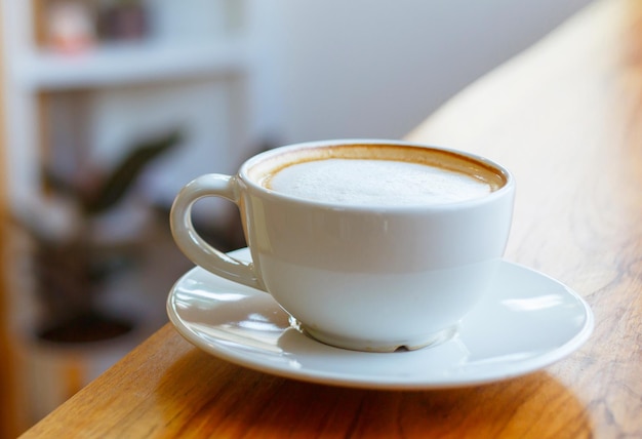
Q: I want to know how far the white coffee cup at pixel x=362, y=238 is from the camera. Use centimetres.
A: Approximately 44.4 cm.
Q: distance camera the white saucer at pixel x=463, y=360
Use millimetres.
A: It's roughly 454 mm from the lens.
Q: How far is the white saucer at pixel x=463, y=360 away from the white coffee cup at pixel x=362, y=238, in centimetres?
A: It comes to 5.6 cm.
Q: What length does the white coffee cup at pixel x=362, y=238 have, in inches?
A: Approximately 4.6 in.
